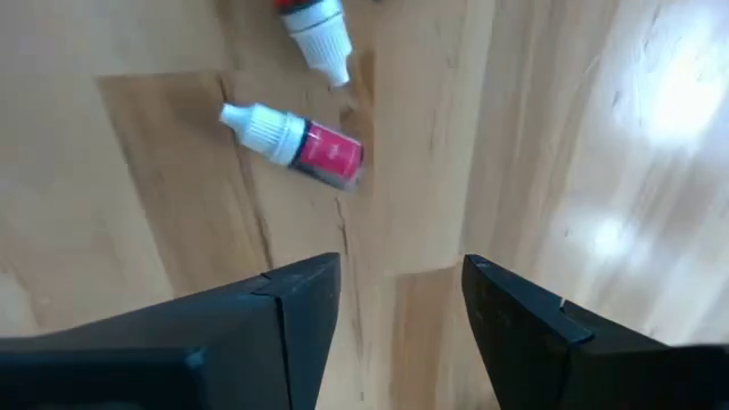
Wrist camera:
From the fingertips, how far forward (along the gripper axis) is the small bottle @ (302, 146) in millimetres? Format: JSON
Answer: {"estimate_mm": 29}
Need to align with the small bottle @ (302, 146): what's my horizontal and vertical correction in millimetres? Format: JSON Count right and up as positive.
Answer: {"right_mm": -34, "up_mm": 31}
